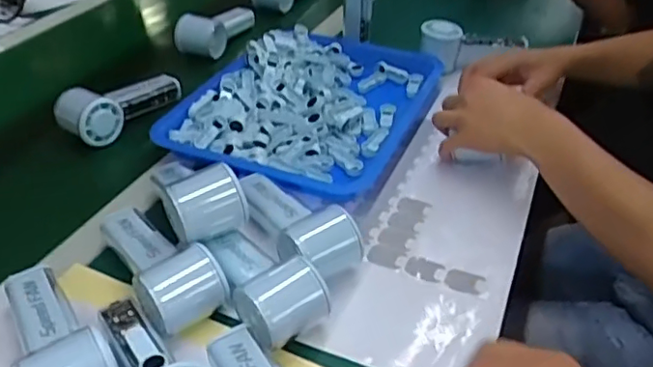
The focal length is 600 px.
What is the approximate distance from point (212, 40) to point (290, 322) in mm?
534

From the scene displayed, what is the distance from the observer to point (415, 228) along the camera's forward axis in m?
0.587

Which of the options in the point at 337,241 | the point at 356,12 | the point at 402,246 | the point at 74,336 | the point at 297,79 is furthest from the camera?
the point at 356,12

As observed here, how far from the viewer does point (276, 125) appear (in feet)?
2.222

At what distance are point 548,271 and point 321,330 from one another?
1.610 feet

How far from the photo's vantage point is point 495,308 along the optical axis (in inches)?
20.11

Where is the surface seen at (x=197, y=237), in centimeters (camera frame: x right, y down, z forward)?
(-11.3, 4.7, 52.0)

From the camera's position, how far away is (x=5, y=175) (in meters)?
0.699

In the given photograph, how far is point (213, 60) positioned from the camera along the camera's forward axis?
896 mm

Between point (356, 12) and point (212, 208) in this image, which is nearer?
point (212, 208)

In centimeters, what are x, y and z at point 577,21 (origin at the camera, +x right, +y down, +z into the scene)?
(43.1, -27.8, 102.6)

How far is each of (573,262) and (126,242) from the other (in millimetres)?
587

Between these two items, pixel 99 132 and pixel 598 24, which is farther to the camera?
pixel 598 24

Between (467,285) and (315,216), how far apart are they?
148mm

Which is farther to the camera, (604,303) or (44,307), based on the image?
(604,303)

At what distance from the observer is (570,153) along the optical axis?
526 mm

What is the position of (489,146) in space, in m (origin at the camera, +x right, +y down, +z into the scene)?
(0.163, -0.037, 0.596)

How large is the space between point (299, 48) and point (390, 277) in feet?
1.344

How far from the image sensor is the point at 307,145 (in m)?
0.662

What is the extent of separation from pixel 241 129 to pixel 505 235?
302 mm

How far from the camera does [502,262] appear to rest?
54.5 cm

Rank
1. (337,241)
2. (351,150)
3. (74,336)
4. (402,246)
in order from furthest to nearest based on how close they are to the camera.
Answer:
(351,150) > (402,246) > (337,241) > (74,336)

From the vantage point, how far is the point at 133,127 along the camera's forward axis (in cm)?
74.3
